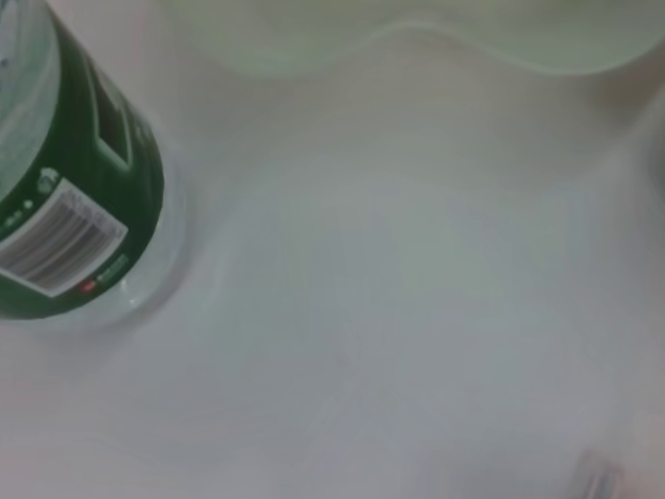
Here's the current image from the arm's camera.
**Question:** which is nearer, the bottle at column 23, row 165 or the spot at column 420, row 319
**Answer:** bottle at column 23, row 165

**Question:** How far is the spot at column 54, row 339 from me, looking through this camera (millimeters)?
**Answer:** 225

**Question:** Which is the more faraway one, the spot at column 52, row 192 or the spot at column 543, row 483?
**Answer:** spot at column 543, row 483

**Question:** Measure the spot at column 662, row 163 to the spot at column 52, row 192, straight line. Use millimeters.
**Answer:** 145

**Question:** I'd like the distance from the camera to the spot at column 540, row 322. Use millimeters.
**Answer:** 210

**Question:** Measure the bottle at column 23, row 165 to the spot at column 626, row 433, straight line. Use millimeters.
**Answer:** 142

